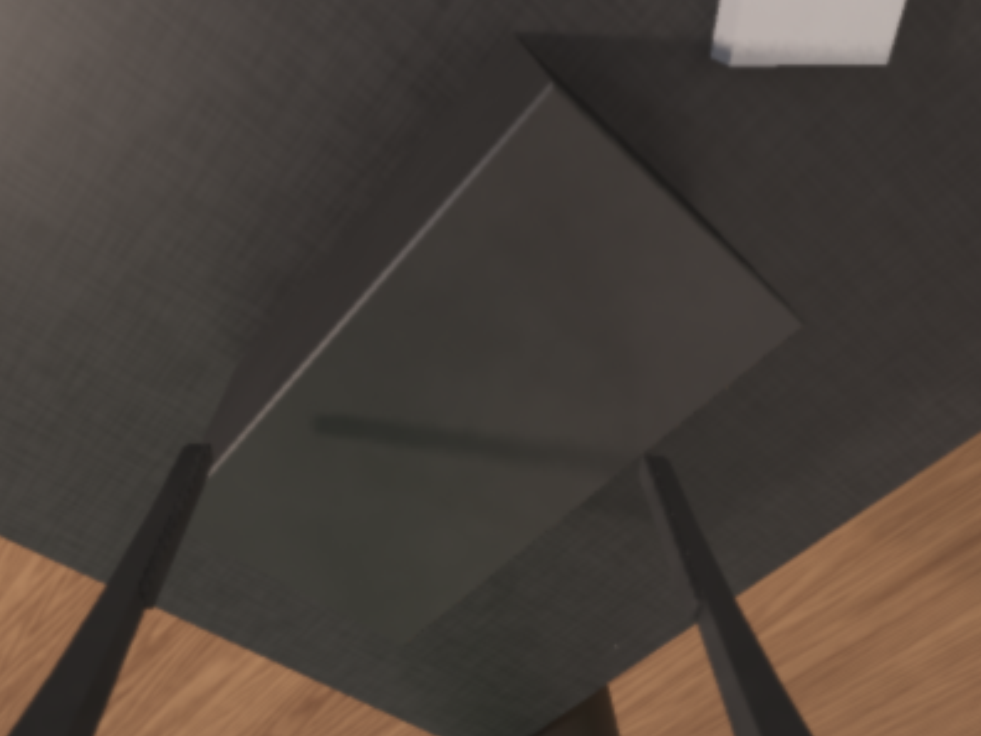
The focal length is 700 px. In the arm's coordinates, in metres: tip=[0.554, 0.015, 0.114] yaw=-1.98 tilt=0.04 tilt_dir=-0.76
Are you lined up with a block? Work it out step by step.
Block: at (813, 1)
Where the gripper would land: (428, 415)
Gap right in the picture ≈ 0.098 m
Gap up in the picture ≈ 0.090 m
Picture right, in the arm's axes = (cos(yaw), sin(yaw)) = (cos(-1.98), sin(-1.98)) = (-0.398, -0.917)
Picture up, in the arm's axes = (-sin(yaw), cos(yaw)) = (0.917, -0.398)
Move = gap right * picture right + gap up * picture up = 0.098 * (-0.398, -0.917) + 0.090 * (0.917, -0.398) = (0.044, -0.126) m
Goal = tip + move = (0.554, 0.015) + (0.044, -0.126) = (0.598, -0.111) m
Length of the move = sqrt(0.044^2 + (-0.126)^2) = 0.133 m
Lined up (within 0.02 m)? 0.133 >= 0.02, so no
